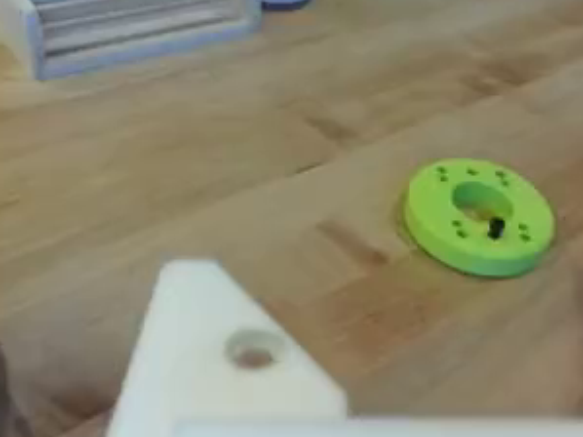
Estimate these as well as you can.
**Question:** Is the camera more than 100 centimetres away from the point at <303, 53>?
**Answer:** Nope.

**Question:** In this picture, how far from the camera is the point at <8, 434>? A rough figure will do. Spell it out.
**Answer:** Thirty centimetres.

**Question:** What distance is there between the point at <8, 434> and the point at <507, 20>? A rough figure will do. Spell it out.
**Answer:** Fifty-five centimetres.

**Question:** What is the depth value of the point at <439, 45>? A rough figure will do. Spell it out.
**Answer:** Sixty centimetres.

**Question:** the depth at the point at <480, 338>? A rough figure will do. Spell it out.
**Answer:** Thirty-six centimetres.

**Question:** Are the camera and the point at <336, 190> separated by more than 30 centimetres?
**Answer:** Yep.

